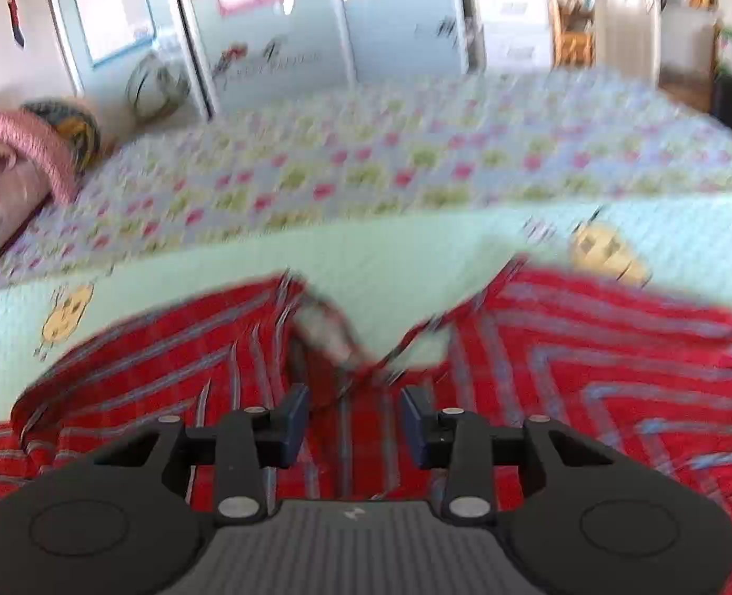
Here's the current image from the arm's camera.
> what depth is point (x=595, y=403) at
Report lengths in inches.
7.4 inches.
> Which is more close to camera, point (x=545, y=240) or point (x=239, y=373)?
Point (x=239, y=373).
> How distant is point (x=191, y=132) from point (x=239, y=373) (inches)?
32.7 inches.
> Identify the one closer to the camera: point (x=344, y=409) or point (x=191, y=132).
Point (x=344, y=409).
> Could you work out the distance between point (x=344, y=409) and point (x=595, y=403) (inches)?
5.7 inches.
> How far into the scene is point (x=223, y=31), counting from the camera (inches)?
54.8 inches.
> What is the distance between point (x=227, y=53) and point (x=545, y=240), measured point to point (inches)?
68.9 inches.
